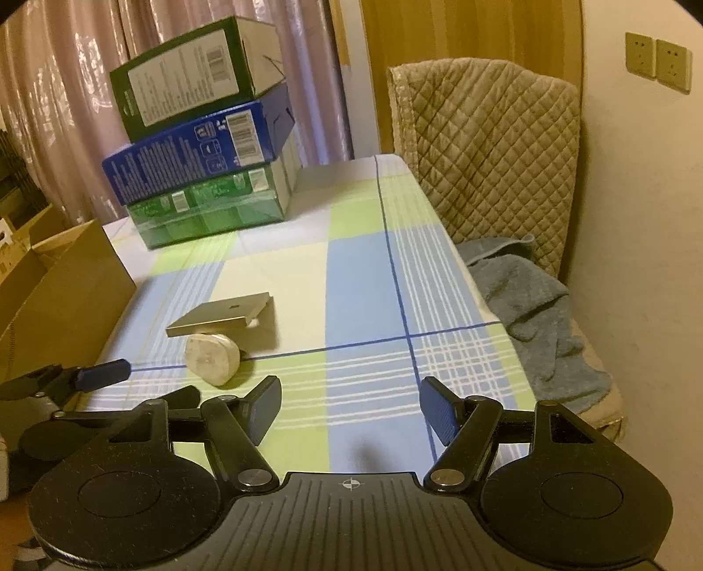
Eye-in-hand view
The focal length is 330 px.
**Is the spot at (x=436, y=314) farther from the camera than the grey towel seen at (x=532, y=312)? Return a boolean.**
false

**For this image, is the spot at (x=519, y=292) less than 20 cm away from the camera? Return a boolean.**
false

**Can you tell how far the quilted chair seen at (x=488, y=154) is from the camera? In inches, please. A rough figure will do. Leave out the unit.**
22

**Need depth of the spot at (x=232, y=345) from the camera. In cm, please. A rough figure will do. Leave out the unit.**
27

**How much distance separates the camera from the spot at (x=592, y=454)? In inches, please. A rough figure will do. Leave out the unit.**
2

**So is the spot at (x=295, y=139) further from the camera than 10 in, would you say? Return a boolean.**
true

